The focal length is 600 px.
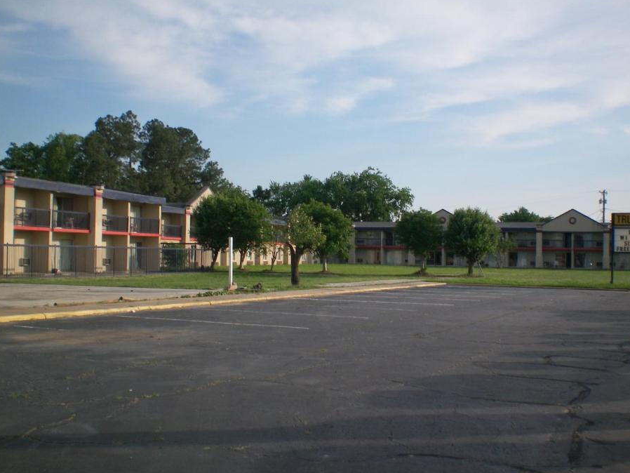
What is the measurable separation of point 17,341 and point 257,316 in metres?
6.82

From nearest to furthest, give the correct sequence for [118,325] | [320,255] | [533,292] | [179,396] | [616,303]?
[179,396]
[118,325]
[616,303]
[533,292]
[320,255]

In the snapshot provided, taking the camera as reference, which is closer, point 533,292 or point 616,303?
point 616,303

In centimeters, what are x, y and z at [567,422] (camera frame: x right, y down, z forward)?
(286, 210, 669)

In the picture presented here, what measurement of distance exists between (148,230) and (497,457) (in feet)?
159

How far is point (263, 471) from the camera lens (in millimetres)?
5202

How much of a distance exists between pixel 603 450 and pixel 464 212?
49.0 m

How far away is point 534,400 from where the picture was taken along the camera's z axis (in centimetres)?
768

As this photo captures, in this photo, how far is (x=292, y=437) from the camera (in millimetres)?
6091

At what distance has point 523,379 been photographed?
8.95 m

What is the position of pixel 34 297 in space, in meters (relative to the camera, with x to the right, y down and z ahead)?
(-10.38, 2.25, 22.51)

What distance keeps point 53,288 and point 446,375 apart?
2427 centimetres

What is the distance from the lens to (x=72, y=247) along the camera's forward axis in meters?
40.8

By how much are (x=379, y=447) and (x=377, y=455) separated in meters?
0.24

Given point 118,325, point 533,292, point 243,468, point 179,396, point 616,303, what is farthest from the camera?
point 533,292

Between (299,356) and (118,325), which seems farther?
(118,325)

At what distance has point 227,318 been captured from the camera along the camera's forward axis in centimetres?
1694

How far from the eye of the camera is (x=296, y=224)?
33490mm

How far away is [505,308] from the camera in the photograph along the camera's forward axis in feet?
68.8

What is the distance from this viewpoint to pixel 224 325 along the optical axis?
15138 mm

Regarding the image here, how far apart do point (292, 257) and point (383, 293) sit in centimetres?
660

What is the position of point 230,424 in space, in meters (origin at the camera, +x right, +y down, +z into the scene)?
(-0.92, 2.04, 6.55)

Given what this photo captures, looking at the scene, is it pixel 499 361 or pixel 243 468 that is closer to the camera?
pixel 243 468
